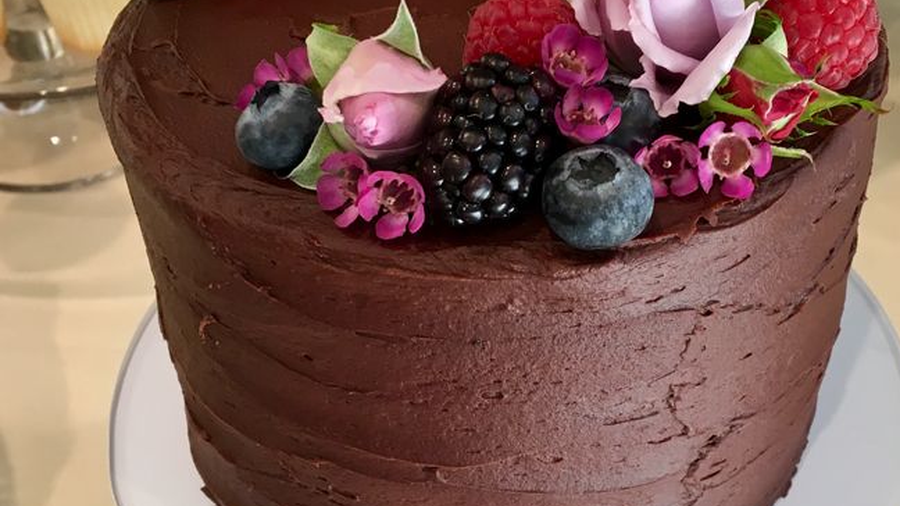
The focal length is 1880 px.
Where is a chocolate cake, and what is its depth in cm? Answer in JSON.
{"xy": [481, 325], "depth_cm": 37.4}
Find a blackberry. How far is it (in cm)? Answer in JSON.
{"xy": [488, 142], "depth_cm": 36.6}
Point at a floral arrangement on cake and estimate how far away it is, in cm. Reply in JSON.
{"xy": [539, 68], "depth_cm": 38.3}
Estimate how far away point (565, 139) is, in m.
0.378
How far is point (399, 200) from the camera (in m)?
0.372
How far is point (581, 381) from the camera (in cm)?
38.4
